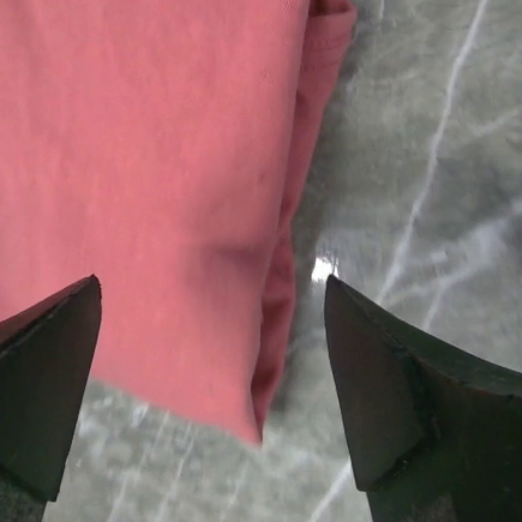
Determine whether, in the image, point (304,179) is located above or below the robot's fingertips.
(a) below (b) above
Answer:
b
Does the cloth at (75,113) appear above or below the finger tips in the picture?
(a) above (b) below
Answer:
a
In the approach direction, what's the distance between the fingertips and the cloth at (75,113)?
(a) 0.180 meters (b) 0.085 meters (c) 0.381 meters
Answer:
b
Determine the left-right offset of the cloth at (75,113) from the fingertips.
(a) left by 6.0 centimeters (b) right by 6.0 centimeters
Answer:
a
